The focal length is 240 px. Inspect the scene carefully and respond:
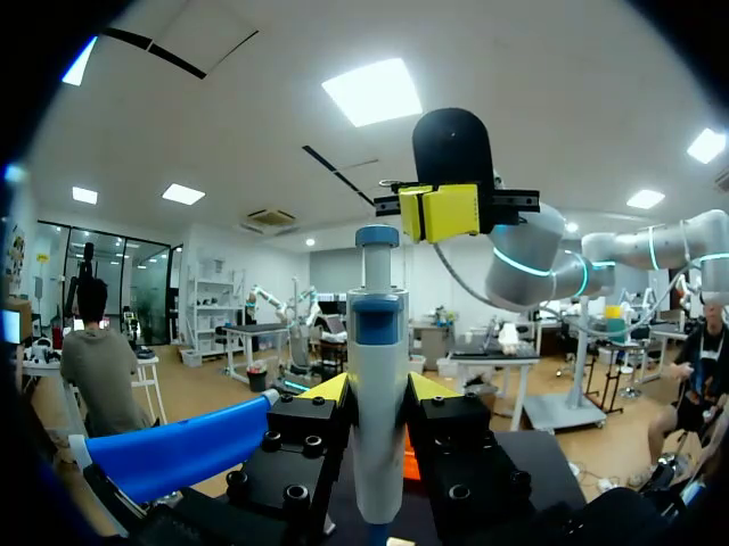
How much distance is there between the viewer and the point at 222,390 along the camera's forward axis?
2328 millimetres

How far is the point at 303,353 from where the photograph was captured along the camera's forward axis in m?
2.770

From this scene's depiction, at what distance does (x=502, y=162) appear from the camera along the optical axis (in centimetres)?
213.8

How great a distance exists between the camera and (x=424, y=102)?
1459 millimetres

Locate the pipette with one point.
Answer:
(376, 330)

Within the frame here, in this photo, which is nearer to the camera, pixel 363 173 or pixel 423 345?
pixel 363 173

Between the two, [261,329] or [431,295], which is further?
[431,295]

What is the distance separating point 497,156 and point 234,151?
273.4cm

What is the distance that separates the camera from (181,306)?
138.15 inches

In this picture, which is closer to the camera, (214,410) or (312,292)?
(214,410)

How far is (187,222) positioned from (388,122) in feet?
13.910

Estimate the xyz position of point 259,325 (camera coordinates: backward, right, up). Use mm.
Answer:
(-3383, -1795, -636)

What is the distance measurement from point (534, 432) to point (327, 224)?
4.449m

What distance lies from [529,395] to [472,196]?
3135 millimetres

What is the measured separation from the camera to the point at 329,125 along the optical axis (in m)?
1.747

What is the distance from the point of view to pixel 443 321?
150.21 inches

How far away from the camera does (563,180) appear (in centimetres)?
216.5

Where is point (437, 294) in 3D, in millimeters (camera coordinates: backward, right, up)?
(-5110, 1335, -205)
